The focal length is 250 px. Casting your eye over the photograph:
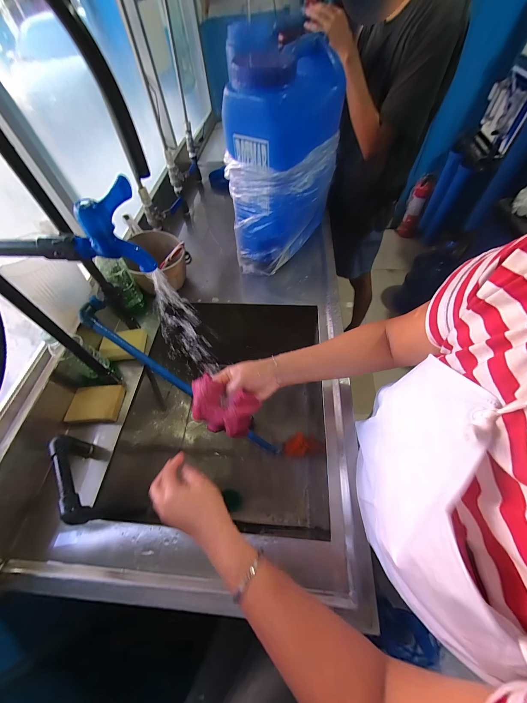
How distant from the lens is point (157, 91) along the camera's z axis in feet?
3.181

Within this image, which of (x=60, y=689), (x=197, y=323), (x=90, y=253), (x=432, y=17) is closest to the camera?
(x=90, y=253)

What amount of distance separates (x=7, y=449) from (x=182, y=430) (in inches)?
20.52

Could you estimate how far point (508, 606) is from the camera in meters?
0.158

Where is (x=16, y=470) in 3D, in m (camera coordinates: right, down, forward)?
(-0.434, 0.209, 0.445)

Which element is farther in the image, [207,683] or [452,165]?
[452,165]

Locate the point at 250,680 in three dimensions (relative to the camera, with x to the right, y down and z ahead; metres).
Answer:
(-0.020, 0.488, 0.376)

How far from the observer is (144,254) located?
29.6cm

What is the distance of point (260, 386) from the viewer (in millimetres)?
421

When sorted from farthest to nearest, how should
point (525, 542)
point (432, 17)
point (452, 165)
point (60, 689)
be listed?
point (452, 165), point (432, 17), point (60, 689), point (525, 542)

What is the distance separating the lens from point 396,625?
0.516m

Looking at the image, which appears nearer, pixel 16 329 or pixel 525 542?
pixel 525 542

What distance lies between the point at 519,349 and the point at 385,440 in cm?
16.5

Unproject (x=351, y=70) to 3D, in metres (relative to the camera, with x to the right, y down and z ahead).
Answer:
(0.236, -0.755, 0.682)

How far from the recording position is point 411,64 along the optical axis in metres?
0.656

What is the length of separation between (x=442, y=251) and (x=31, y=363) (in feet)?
6.077

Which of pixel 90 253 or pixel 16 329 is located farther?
pixel 16 329

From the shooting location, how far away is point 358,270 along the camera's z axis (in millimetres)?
1164

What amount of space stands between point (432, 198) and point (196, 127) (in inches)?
60.43

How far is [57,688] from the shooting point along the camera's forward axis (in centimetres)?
44.5

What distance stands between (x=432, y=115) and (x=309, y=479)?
1.162m

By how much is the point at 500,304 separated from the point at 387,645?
66.4 cm

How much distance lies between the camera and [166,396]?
0.924m
